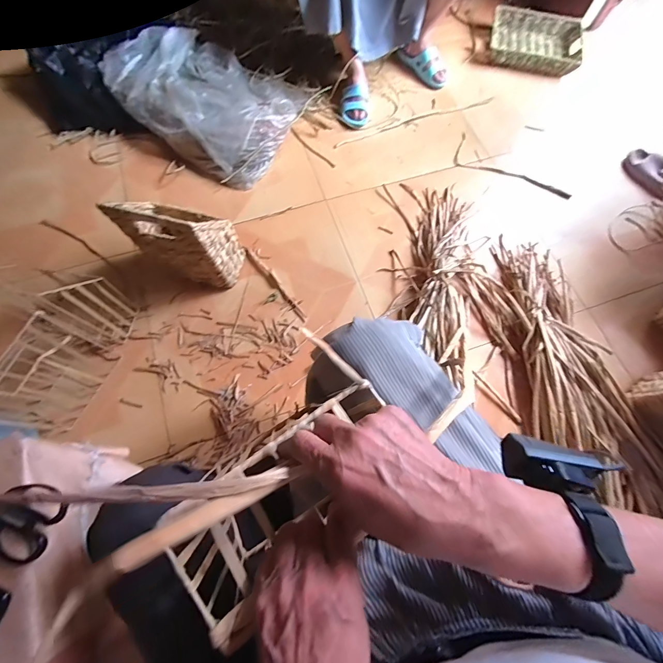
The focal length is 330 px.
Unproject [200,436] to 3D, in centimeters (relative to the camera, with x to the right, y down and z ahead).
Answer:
(-32.2, 25.8, 82.1)

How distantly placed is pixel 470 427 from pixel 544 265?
79.8 cm

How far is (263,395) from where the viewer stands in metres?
0.855

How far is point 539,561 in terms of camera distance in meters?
0.213

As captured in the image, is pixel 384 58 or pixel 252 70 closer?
pixel 252 70

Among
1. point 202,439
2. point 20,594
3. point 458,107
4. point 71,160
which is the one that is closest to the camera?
point 20,594

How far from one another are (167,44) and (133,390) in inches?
43.69

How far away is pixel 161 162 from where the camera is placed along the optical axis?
1.077 m

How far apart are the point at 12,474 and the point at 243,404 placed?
0.477m

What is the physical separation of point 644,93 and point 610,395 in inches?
48.43

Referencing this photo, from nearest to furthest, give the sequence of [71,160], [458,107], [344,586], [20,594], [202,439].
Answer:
[344,586] → [20,594] → [202,439] → [71,160] → [458,107]

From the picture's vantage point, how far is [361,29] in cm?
112.9

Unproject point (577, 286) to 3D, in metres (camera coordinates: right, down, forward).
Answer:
(0.720, -0.131, 0.980)

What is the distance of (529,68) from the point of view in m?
1.269

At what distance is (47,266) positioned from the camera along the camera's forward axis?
919 millimetres

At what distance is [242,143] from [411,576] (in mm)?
1117

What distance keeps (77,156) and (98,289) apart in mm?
626

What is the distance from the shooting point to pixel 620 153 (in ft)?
3.848

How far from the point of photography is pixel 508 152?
1.168 m

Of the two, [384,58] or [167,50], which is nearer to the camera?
[167,50]

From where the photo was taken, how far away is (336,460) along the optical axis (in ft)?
0.774

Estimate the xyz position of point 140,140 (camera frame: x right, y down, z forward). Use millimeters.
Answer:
(-629, -629, 1101)

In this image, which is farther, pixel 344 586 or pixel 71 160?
pixel 71 160
